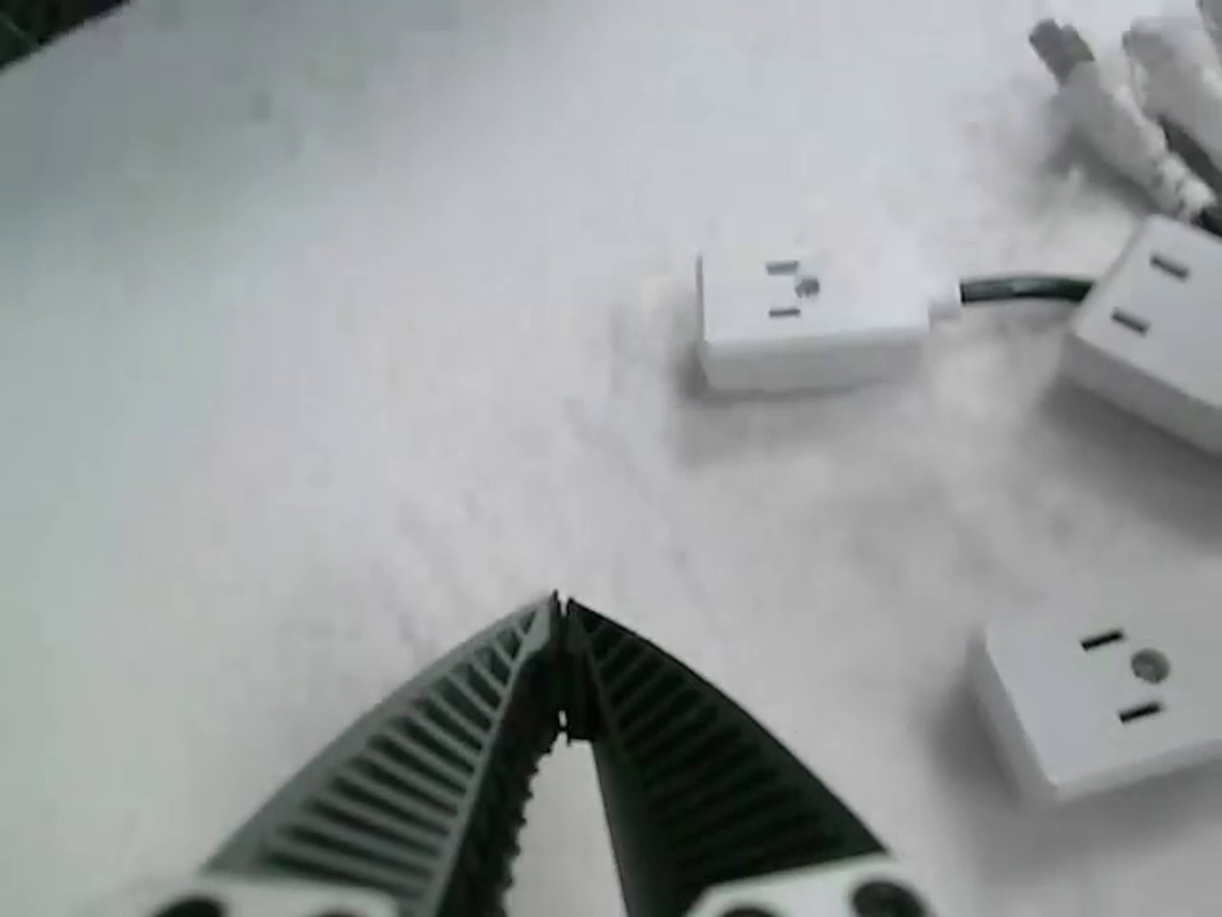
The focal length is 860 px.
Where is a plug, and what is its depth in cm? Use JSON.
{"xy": [1096, 698], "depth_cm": 14.5}
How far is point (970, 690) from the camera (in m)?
0.169
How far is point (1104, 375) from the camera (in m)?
0.177
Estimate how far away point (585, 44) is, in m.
0.279
